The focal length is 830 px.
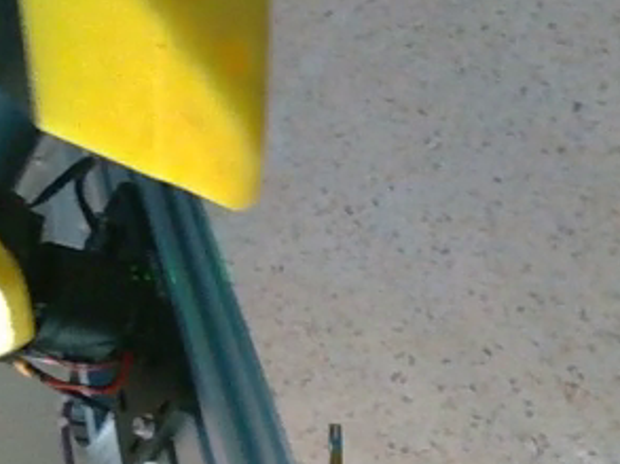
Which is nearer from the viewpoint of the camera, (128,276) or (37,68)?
(37,68)

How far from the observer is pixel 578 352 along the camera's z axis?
268mm

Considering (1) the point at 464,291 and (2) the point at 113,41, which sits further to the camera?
(1) the point at 464,291

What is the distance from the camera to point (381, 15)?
15.93 inches

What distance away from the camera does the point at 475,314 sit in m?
0.308

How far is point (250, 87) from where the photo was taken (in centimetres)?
11.2

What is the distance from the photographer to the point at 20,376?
2.230 ft

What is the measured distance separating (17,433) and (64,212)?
0.585ft

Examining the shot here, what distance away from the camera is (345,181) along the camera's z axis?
393 millimetres

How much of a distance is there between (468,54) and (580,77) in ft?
0.203

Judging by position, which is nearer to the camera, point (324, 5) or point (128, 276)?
point (324, 5)

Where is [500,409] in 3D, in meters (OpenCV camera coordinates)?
(0.067, 0.062, 0.287)

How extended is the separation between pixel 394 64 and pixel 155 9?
0.939 ft

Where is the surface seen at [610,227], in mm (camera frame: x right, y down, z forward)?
(99, -1, 271)

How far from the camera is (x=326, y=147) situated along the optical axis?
413 millimetres

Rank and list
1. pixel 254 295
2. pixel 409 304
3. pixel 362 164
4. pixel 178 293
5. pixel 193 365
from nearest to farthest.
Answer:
pixel 409 304 → pixel 362 164 → pixel 254 295 → pixel 193 365 → pixel 178 293

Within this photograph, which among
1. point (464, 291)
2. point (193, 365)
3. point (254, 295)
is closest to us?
point (464, 291)

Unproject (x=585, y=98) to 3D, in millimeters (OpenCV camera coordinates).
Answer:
(98, -47, 293)

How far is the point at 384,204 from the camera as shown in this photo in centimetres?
36.7

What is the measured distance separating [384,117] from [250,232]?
10.8 cm

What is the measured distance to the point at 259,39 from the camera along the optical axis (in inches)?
4.56

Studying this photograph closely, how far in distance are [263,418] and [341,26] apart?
20.2 cm
